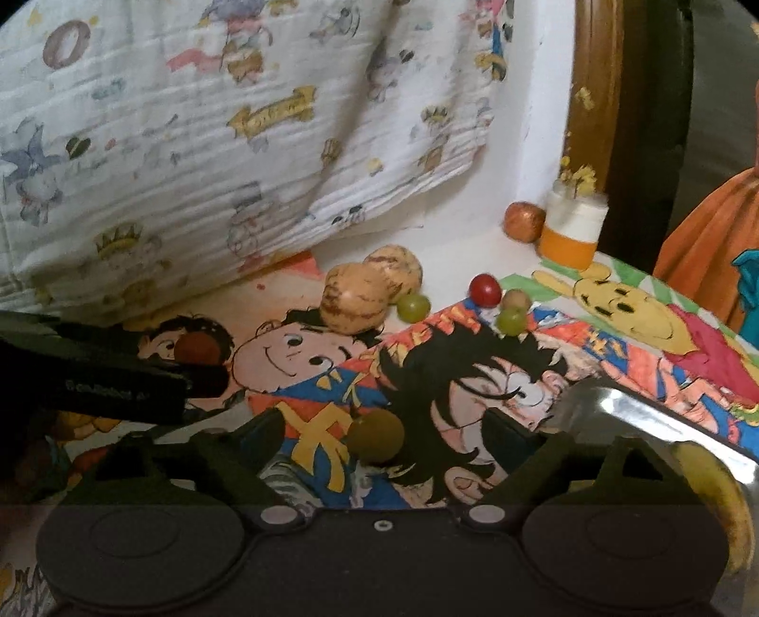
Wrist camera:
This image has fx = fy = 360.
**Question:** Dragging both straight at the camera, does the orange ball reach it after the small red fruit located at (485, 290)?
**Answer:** Yes.

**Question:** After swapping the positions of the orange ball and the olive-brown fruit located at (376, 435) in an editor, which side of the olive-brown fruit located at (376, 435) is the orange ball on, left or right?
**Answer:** Left.

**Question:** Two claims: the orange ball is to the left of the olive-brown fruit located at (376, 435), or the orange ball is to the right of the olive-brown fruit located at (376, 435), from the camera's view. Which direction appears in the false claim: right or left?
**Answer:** Left.

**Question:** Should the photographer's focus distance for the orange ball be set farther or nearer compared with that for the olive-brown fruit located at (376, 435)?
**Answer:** Farther.

